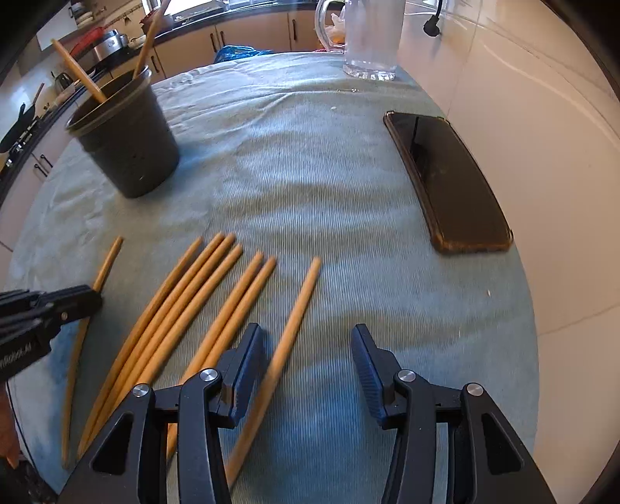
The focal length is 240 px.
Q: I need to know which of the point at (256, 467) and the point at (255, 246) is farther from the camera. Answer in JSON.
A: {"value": "point at (255, 246)"}
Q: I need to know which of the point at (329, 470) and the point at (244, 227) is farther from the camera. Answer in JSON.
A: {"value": "point at (244, 227)"}
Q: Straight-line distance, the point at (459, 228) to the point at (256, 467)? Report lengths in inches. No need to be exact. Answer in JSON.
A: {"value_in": 8}
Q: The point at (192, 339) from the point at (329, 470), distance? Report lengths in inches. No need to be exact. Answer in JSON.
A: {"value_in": 4}
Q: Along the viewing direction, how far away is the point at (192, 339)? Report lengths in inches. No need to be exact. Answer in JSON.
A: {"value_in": 5}
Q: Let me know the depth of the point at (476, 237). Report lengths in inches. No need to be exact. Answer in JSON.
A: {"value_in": 5}
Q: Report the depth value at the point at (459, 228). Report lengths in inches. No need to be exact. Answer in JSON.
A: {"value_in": 5}
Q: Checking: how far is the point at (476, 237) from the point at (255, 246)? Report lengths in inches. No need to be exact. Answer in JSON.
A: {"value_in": 6}
